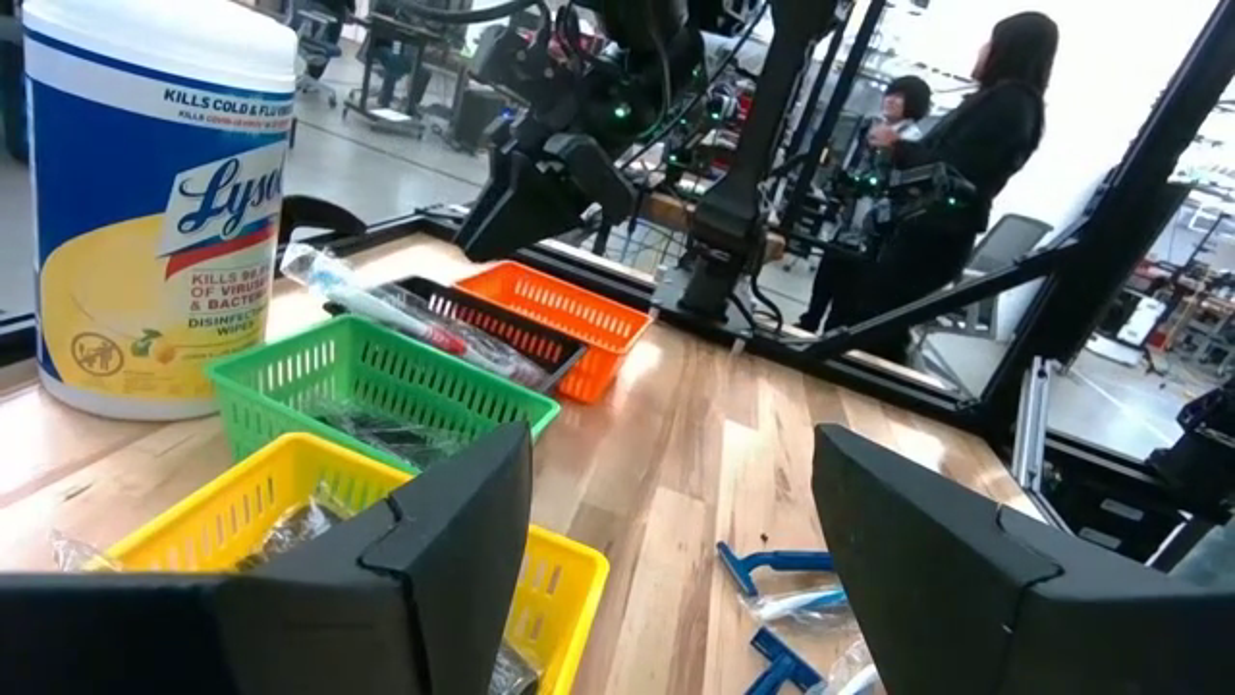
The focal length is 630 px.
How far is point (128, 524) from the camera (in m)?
0.279
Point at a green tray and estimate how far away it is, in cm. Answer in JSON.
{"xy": [350, 360], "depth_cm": 40.4}
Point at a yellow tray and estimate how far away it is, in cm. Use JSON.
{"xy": [207, 531], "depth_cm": 23.6}
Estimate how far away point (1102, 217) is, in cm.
67.9
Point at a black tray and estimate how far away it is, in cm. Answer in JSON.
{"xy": [543, 344], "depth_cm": 49.5}
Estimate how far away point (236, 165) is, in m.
0.304
